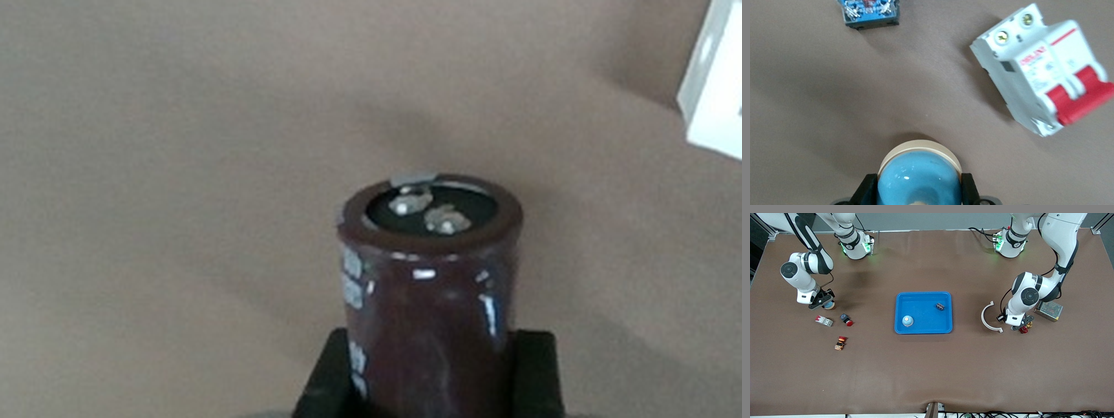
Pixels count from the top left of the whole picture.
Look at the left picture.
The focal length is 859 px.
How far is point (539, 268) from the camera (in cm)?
18.2
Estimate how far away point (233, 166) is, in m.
0.185
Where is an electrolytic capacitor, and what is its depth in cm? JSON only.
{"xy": [428, 298], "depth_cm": 13.0}
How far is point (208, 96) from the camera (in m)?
0.182
